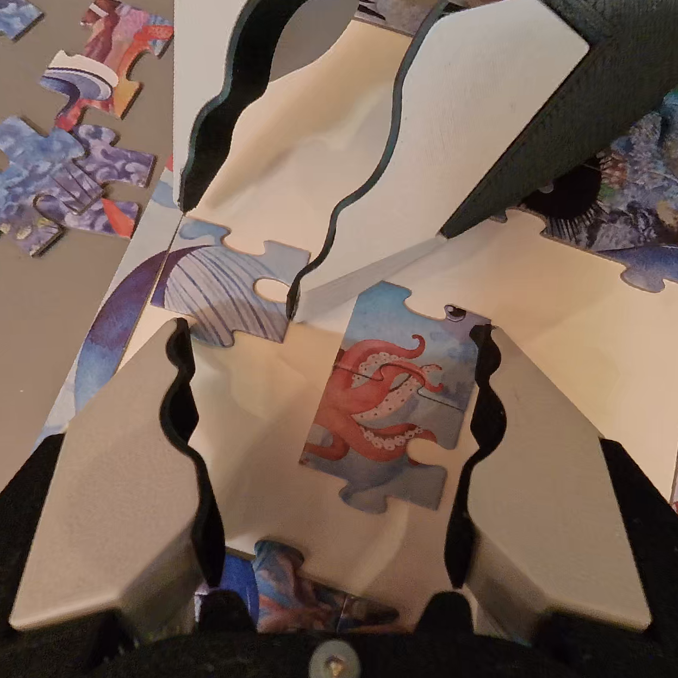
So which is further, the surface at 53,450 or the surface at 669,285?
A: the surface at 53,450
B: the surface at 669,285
B
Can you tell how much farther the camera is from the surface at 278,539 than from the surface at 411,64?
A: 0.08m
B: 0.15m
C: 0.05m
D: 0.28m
C
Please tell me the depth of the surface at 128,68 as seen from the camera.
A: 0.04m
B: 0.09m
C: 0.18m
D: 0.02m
C
